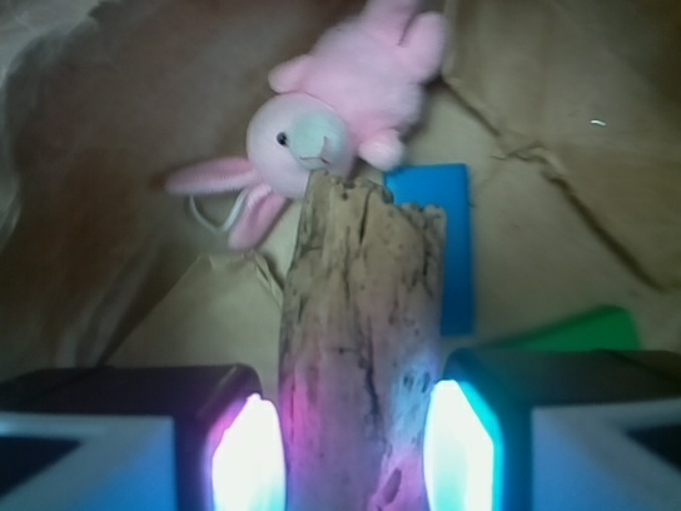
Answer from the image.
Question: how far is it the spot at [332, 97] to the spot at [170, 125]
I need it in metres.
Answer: 0.058 m

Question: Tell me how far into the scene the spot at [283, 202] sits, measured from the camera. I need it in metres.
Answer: 0.159 m

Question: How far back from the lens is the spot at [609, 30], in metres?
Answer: 0.144 m

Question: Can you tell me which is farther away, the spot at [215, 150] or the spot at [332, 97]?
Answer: The spot at [215, 150]

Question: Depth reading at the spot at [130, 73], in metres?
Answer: 0.119 m

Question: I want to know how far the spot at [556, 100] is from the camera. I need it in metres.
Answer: 0.151 m

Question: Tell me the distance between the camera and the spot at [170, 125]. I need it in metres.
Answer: 0.142 m

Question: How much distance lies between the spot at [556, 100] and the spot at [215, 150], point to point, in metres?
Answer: 0.129 m

